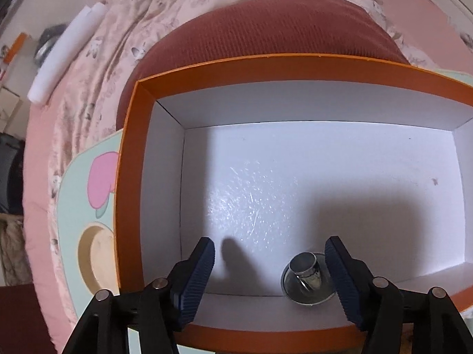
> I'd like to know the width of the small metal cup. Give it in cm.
1.4
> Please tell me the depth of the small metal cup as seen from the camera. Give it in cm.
11.3
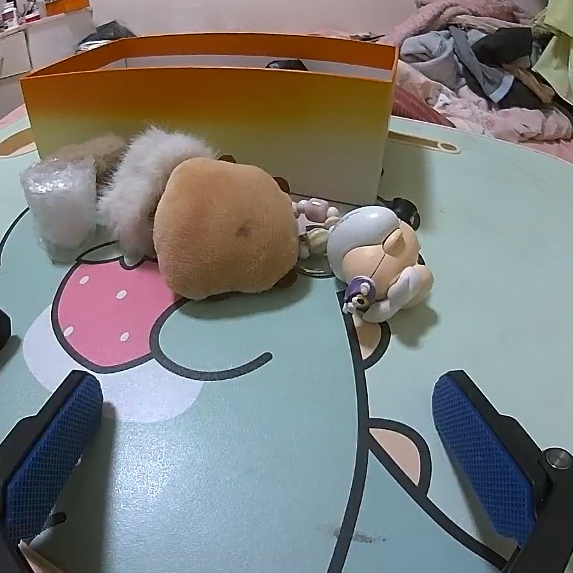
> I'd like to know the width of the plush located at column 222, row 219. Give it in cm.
4.9
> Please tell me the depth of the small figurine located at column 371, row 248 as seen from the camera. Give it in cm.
12.5
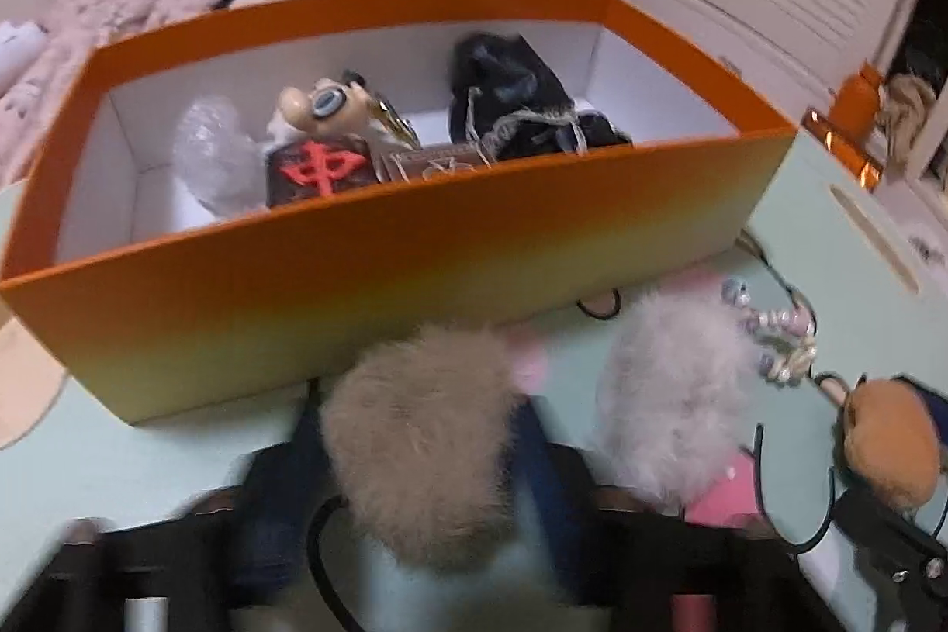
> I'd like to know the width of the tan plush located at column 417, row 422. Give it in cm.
4.2
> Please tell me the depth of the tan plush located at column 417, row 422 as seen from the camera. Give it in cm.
10.6
